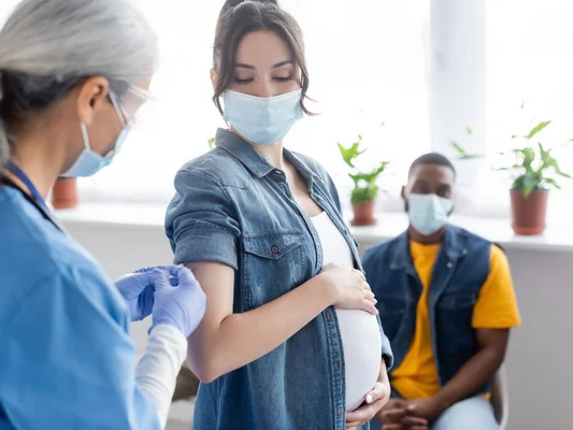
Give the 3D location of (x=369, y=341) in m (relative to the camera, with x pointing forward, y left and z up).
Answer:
(1.38, -0.15, -0.23)

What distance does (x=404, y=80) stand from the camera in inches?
103

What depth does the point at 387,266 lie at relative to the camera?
2.24 meters

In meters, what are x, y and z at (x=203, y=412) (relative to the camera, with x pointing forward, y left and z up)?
(1.28, 0.14, -0.33)

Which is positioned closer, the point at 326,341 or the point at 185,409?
the point at 326,341

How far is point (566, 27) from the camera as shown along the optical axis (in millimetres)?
2356

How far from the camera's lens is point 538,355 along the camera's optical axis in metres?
2.39

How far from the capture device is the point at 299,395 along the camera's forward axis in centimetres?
125

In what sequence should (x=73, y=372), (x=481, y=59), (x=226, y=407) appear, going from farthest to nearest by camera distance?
(x=481, y=59), (x=226, y=407), (x=73, y=372)

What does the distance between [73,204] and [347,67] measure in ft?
4.13

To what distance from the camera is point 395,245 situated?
2.27 metres

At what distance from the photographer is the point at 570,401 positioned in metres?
2.37

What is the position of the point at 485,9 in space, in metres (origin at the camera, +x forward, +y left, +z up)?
(2.46, -0.65, 0.67)

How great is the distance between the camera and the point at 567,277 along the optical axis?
7.59 feet

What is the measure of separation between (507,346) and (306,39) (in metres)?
1.24

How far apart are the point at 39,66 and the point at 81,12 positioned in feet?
0.28

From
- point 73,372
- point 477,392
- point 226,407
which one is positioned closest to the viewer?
point 73,372

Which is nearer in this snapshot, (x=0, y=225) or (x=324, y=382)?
(x=0, y=225)

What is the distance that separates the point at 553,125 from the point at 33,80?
75.1 inches

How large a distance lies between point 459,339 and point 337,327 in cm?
96

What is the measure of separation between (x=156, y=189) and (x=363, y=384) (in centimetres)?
189

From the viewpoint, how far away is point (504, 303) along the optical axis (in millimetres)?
2123

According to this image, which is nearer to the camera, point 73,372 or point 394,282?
point 73,372
